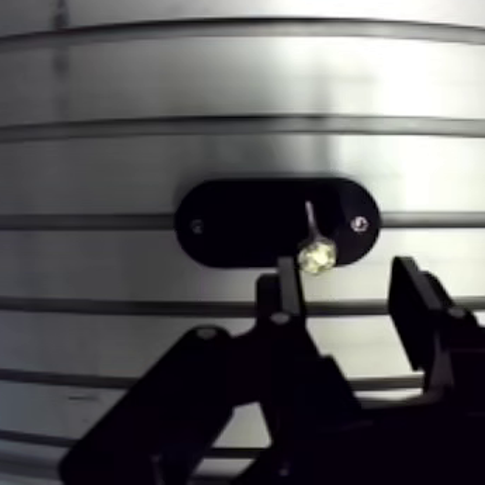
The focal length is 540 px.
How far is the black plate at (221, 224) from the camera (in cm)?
27.3
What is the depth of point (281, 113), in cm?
26.6
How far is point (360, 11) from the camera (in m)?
0.252
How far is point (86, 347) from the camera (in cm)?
30.2
